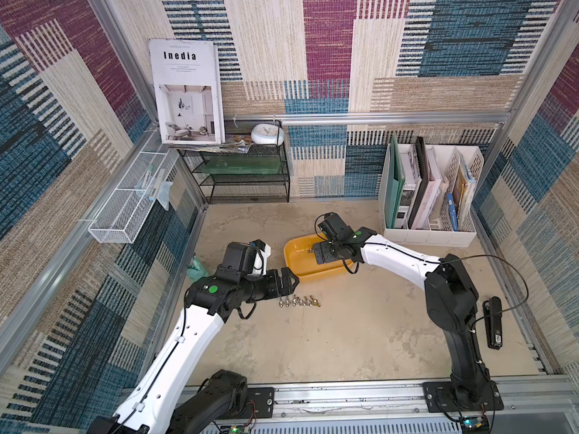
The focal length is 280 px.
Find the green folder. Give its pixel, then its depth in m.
(395, 186), 0.856 m
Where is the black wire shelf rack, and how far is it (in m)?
(221, 170), 0.951 m
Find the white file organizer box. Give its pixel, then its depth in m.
(433, 192), 0.958 m
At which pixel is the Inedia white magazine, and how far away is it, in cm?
(190, 110), 80.0 cm
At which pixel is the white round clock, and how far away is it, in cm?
(261, 133), 91.8 cm
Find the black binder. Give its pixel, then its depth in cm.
(419, 141), 97.2 cm
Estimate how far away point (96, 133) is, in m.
0.702
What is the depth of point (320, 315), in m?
0.917
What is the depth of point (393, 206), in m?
0.930
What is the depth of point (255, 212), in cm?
119.3
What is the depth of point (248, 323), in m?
0.894
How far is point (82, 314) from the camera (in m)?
0.654
